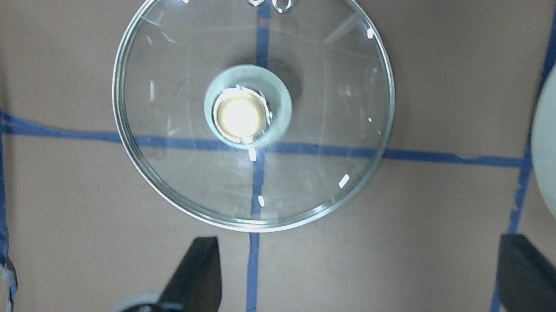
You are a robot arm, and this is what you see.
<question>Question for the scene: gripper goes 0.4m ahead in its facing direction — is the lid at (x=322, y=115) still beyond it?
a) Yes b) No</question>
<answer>b)</answer>
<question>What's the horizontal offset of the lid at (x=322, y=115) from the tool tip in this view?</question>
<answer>1.9cm left</answer>
